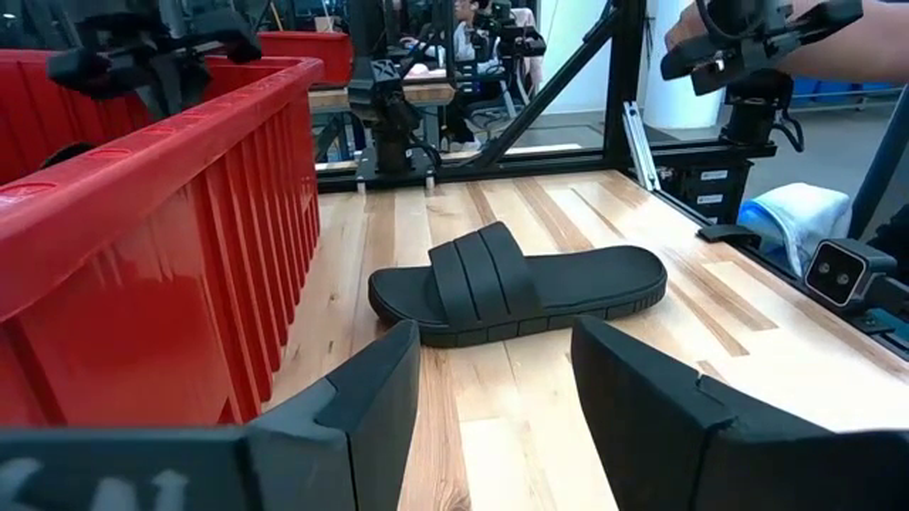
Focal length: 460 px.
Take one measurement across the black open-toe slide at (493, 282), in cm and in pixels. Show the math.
True span ≈ 25.5 cm
Opposite edges: (372, 306), (650, 252)
Apparent span = √((650 - 372)² + (306 - 252)²) = 283 px
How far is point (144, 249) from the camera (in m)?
0.144
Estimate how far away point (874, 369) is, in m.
0.322
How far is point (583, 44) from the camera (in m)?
0.711
